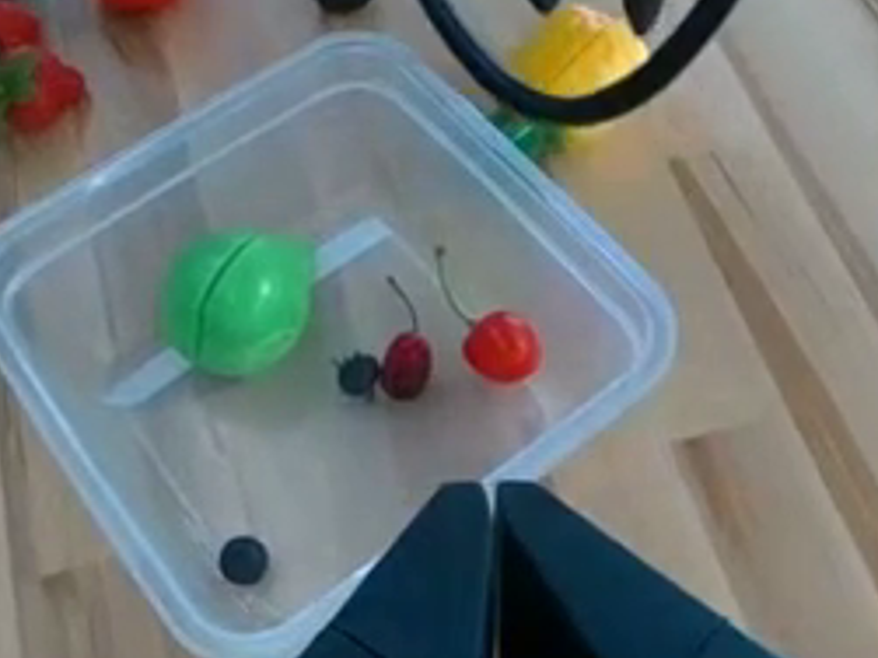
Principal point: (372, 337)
Query: Relative to the camera, where is the small dark berry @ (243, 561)? Axes are x forward, y left, z up; units are cm.
Result: (36.4, 4.5, -7.2)
